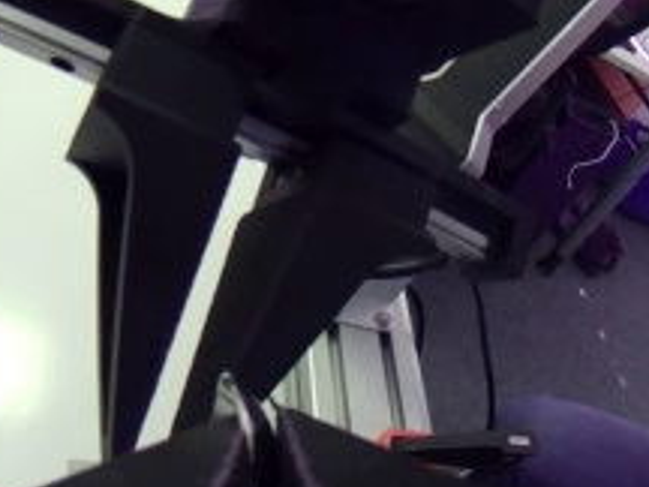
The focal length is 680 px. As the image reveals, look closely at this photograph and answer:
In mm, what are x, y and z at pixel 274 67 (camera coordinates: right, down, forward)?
(-10, -37, 141)

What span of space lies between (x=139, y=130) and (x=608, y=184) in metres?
2.001

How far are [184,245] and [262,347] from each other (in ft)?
0.090

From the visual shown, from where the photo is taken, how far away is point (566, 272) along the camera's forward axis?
2.088 m

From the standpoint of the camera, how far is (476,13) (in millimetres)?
117

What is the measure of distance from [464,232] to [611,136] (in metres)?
1.639

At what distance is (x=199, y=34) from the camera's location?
13.6cm

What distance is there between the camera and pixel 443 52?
5.36 inches

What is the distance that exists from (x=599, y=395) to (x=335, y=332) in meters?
1.567

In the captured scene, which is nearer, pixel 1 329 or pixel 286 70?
pixel 286 70

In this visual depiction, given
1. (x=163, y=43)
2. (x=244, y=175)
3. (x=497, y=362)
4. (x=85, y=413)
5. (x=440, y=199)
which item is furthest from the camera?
(x=497, y=362)

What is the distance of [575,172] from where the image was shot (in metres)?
1.713

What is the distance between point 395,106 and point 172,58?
0.167 feet

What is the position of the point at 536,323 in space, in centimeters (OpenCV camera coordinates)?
(59.7, 22.1, 184.1)

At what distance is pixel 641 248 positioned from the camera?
247.7 cm

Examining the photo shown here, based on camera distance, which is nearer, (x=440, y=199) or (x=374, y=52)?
(x=374, y=52)

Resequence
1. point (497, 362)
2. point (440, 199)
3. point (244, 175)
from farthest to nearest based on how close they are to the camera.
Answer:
point (497, 362)
point (244, 175)
point (440, 199)

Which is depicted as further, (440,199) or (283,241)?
(440,199)

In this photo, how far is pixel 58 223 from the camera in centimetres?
44.9

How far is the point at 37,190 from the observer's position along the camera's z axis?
0.458 meters

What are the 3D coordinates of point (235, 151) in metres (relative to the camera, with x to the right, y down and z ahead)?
(-0.017, -0.018, 0.133)

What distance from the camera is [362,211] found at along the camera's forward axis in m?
0.147

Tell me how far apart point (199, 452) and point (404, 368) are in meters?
0.381
